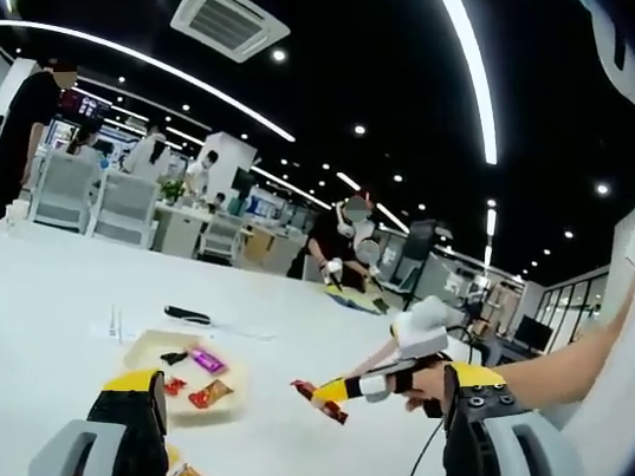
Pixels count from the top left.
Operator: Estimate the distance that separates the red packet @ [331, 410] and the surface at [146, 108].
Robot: The vector from the red packet @ [331, 410] to the surface at [146, 108] has a length of 6.67 m.
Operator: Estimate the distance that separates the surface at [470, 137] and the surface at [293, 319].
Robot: The vector from the surface at [470, 137] to the surface at [293, 319] has a length of 3.22 m.
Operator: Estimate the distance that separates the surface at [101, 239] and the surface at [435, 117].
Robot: The vector from the surface at [101, 239] to the surface at [435, 117] has a length of 3.64 m.
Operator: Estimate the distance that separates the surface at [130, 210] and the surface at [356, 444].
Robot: The vector from the surface at [130, 210] to the surface at [356, 444] has a length of 1.80 m.
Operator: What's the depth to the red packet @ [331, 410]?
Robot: The range from the camera to the red packet @ [331, 410] is 0.27 m.
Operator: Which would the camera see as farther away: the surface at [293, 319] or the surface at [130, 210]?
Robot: Checking the surface at [293, 319] against the surface at [130, 210], the farther from the camera turns out to be the surface at [130, 210].
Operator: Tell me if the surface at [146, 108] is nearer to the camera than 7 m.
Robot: Yes.
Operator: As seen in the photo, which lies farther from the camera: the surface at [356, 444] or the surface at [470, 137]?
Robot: Of the surface at [356, 444] and the surface at [470, 137], the one farther from the camera is the surface at [470, 137].
